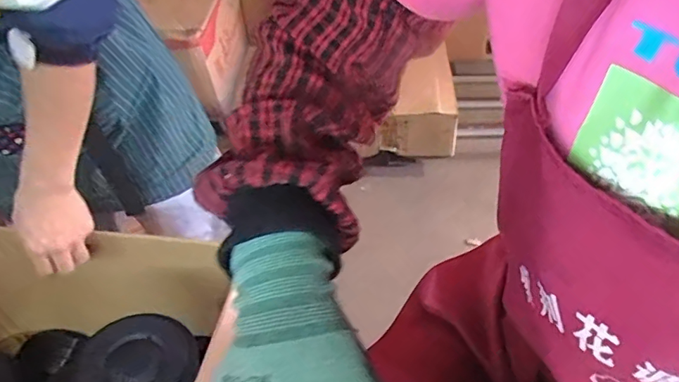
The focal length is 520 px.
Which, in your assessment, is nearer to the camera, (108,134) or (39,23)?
(39,23)

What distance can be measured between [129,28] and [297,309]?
0.661 m

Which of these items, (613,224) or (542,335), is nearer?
(613,224)

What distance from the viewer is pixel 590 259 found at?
0.229 m

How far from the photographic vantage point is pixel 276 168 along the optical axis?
276 mm

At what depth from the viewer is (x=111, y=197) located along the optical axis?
925mm

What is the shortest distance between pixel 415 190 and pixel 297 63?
4.959 feet

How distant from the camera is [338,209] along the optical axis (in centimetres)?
29.0

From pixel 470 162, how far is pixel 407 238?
1.168ft

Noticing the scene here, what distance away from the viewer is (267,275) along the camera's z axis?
25.8 centimetres

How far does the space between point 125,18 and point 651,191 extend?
0.743 meters

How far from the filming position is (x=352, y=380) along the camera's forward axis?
0.235 metres

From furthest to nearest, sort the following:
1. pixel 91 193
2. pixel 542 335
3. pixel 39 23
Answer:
pixel 91 193 > pixel 39 23 > pixel 542 335

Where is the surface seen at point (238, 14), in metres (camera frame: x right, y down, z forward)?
(-0.391, -0.714, 2.278)

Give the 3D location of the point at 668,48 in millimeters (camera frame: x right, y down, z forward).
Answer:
(125, -55, 186)

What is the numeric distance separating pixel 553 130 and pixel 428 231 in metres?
1.449

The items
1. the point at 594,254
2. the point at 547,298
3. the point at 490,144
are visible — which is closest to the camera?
the point at 594,254

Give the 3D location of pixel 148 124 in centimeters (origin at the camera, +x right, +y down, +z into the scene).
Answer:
(-28.3, -9.9, 86.0)

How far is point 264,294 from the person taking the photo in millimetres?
255

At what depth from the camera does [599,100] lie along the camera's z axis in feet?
0.690

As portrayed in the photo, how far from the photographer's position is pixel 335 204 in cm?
28.8

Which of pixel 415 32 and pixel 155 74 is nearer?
pixel 415 32

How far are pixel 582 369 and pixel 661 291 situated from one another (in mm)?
99
